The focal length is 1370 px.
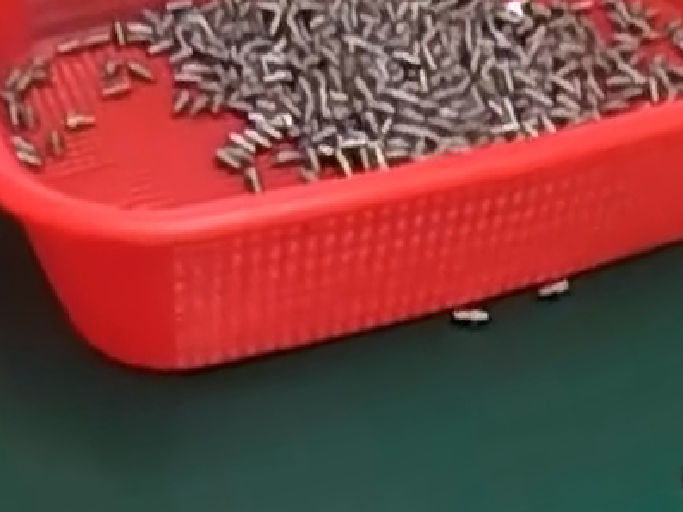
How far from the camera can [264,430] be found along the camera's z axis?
1.217 feet

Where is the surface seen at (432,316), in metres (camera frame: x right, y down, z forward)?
(0.027, 0.018, 0.397)

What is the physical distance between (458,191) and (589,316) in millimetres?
83

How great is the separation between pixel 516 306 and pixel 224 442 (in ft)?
0.322

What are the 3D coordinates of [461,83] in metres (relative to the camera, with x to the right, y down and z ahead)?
(0.042, -0.060, 0.469)

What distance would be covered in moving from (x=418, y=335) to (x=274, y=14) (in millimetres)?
160

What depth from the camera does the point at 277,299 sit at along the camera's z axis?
367 mm

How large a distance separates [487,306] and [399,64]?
0.360 ft

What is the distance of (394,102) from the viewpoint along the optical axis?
46.0cm

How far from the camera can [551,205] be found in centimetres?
37.0

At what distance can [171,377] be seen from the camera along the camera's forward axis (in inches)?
15.07

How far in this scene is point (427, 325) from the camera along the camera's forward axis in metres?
0.398

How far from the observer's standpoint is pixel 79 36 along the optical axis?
1.659 feet

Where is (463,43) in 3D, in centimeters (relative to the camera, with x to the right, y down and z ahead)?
(4.4, -7.6, 48.4)

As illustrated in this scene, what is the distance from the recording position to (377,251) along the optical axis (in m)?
0.363

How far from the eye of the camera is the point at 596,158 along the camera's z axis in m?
0.355
